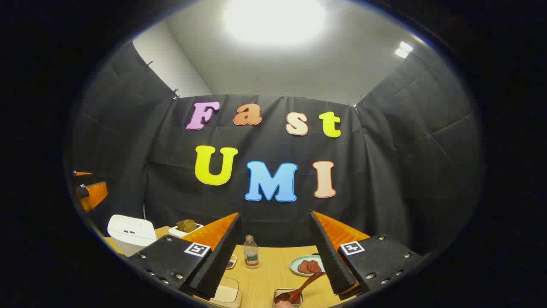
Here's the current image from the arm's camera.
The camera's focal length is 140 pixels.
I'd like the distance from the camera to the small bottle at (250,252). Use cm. I'd say 41.3 cm.
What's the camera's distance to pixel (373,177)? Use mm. It's 759 mm away.
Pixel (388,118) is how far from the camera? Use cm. Somewhere near 68.9 cm.
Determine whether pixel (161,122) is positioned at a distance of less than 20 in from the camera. no
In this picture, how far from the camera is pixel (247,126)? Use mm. I'd estimate 1021 mm.
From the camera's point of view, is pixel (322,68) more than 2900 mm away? no
